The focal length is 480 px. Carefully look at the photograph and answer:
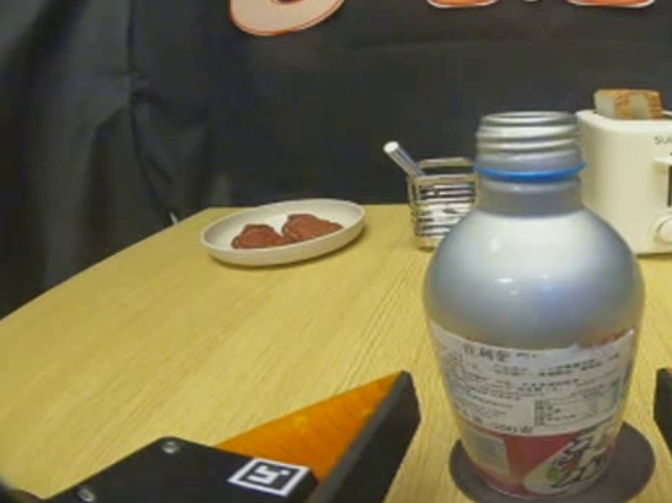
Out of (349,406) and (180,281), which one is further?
(180,281)

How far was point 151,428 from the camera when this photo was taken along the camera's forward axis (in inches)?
10.24

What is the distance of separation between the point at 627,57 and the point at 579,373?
617mm

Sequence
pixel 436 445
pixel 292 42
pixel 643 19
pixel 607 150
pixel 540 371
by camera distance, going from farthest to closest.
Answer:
pixel 292 42, pixel 643 19, pixel 607 150, pixel 436 445, pixel 540 371

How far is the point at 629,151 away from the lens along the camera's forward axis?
32.6 cm

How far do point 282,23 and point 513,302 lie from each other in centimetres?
76.5

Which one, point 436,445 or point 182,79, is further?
point 182,79

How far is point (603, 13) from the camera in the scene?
1.644 feet

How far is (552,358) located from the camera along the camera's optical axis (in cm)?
11.8

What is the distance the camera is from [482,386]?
0.445 ft

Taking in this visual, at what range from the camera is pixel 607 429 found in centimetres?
13.6

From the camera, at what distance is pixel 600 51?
526 mm

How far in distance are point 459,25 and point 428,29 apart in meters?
0.046

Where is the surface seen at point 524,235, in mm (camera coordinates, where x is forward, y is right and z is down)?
(120, 50, -5)

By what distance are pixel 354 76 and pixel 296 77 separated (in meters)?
0.106

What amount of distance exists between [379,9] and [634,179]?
1.662 feet

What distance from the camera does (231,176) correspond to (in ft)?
2.909

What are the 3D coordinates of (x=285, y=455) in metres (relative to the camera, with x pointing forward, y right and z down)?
(0.110, -0.017, 0.058)

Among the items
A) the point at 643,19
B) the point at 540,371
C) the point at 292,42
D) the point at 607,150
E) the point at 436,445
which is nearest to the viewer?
the point at 540,371

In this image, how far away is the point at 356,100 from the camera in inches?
28.26

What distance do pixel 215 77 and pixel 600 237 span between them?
851 millimetres

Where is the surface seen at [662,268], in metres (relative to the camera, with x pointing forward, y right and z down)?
(0.331, 0.270, 0.022)

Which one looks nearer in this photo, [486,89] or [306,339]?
[306,339]
